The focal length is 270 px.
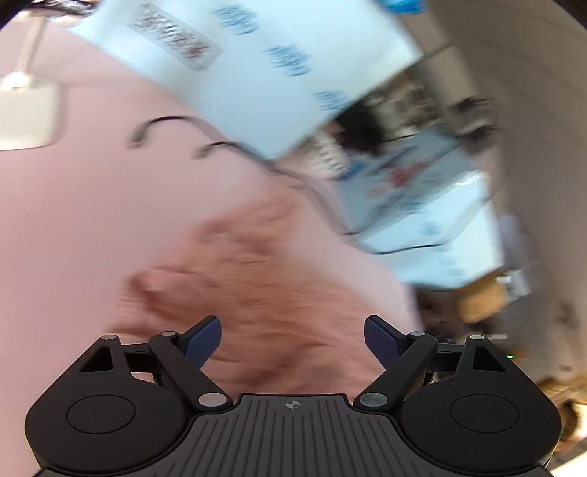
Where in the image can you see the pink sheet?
[65,220]

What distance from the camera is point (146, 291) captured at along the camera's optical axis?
0.16m

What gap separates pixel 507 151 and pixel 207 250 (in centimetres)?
461.9

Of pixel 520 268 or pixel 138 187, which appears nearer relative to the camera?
pixel 138 187

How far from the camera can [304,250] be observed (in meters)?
0.35

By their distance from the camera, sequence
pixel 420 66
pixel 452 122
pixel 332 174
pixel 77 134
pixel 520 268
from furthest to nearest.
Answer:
pixel 520 268 > pixel 332 174 > pixel 452 122 > pixel 420 66 > pixel 77 134

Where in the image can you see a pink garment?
(238, 279)

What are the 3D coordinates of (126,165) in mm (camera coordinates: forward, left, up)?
(194, 142, 75)

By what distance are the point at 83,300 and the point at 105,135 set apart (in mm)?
151

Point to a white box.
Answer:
[27,110]

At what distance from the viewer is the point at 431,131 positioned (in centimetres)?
48.0

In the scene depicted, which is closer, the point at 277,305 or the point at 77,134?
the point at 77,134

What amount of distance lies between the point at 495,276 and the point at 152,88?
3.662ft

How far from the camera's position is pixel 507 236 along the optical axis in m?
3.83

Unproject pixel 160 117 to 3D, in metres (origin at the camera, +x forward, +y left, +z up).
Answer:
(0.253, 0.148, 0.152)

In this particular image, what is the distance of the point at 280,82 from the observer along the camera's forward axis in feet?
0.99

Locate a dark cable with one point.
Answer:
(164, 119)

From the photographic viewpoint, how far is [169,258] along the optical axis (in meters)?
0.19

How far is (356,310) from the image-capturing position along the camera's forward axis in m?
0.38

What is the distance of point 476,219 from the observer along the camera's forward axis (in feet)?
1.58

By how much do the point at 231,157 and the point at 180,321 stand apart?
0.22m
